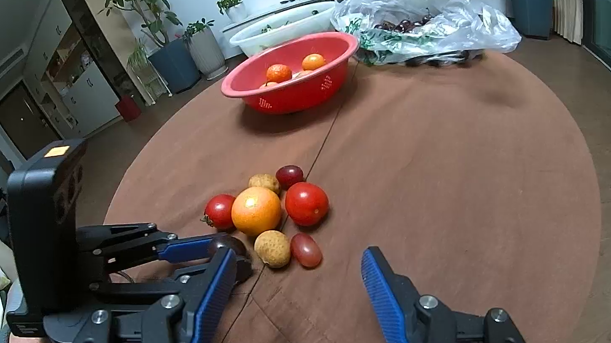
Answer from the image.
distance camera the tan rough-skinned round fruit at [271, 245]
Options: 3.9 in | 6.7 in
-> 6.7 in
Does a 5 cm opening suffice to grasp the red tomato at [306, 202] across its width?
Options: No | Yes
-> Yes
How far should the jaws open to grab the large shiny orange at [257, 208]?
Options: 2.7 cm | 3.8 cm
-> 3.8 cm
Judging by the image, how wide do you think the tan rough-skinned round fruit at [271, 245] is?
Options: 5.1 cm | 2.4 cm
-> 2.4 cm
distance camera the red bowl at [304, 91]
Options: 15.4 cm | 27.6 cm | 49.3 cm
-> 27.6 cm
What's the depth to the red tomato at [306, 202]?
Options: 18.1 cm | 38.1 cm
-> 18.1 cm
